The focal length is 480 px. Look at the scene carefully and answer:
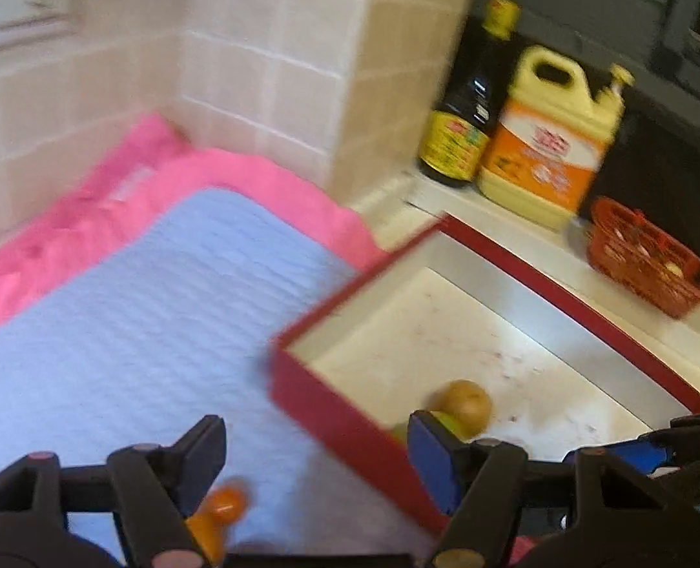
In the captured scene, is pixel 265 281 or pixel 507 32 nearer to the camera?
pixel 265 281

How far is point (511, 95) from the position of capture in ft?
1.840

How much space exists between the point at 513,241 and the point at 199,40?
1.508ft

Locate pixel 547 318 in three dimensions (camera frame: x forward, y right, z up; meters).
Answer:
(0.406, 0.177, -0.029)

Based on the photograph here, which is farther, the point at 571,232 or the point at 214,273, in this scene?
the point at 571,232

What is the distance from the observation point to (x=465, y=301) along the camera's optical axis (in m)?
0.446

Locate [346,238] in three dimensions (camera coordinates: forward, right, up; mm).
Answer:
(438, -3, 41)

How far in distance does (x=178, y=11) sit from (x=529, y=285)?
1.391ft

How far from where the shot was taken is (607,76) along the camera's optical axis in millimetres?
518

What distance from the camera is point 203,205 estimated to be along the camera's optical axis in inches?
17.22

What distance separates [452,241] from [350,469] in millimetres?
228

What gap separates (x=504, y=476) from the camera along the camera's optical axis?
0.086m

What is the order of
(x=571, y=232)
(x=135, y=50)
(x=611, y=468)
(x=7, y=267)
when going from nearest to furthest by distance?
(x=611, y=468)
(x=7, y=267)
(x=135, y=50)
(x=571, y=232)

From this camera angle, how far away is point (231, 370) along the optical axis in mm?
341

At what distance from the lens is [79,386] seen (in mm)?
294

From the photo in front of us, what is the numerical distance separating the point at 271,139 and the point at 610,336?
35.8cm

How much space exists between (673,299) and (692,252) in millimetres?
123

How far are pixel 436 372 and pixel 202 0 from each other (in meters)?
0.411

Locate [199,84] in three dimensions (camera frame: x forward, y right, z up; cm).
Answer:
(45.3, -15.3, 20.9)

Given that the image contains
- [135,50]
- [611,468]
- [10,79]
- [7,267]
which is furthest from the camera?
[135,50]

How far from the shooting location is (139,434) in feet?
0.925

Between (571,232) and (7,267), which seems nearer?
(7,267)

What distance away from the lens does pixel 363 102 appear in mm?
426
